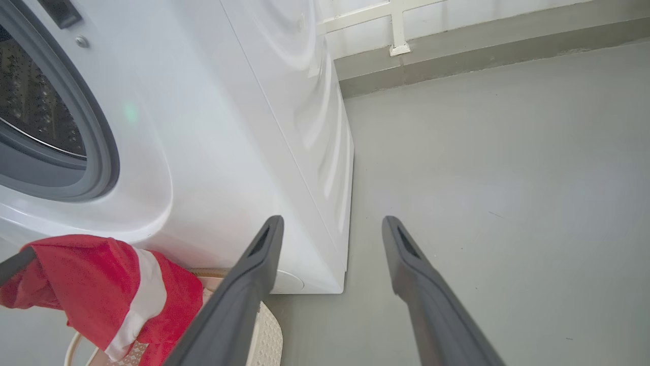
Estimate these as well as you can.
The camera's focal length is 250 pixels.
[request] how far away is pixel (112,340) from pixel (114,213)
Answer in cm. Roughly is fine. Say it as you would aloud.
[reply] Seventeen centimetres
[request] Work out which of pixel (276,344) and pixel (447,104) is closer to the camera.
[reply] Pixel (276,344)
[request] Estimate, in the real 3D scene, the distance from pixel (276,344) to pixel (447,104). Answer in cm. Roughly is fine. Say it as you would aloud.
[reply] Seventy-three centimetres
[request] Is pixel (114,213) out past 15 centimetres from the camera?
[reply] Yep
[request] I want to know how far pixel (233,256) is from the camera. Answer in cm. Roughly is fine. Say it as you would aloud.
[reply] Thirty-five centimetres
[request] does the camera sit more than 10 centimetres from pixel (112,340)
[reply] Yep
